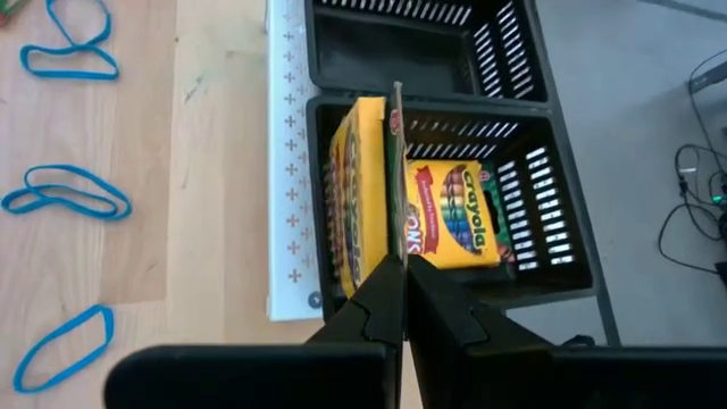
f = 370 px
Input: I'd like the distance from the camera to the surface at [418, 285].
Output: 0.083 metres
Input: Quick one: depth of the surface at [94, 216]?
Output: 0.302 metres
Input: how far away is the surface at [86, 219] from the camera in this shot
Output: 0.301 metres
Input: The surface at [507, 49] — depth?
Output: 0.256 metres
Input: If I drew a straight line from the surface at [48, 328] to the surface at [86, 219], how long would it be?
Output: 0.086 metres
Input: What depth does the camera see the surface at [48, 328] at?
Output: 0.275 metres
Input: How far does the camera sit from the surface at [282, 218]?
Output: 0.214 metres
